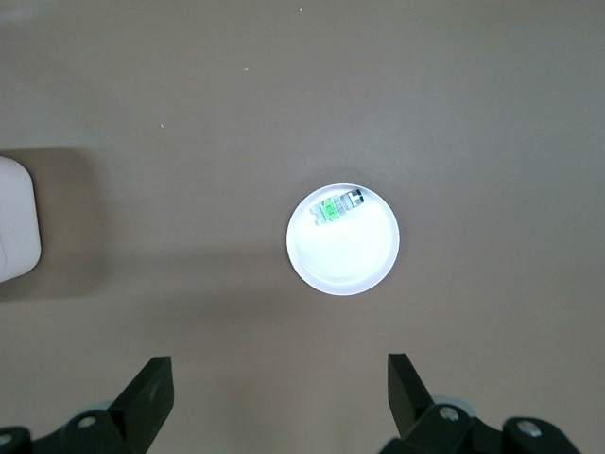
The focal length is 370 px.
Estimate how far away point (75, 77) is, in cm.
59.7
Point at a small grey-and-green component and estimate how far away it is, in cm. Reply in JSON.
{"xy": [333, 211], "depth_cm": 57.9}
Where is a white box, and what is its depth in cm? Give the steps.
Pixel: (14, 222)
Endpoints: (21, 165), (21, 275)
Size in pixels = 275 − 165 = 110 px
Actual size ≈ 18.0 cm
Depth = focal length × actual size ÷ size in pixels = 370 × 18.0 ÷ 110 = 60.5 cm
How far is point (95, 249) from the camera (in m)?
0.624
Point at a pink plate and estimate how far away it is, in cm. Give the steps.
Pixel: (341, 270)
Endpoints: (286, 239), (400, 239)
Size in pixels = 400 − 286 = 114 px
Actual size ≈ 18.5 cm
Depth = focal length × actual size ÷ size in pixels = 370 × 18.5 ÷ 114 = 60.0 cm
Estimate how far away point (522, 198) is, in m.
0.603
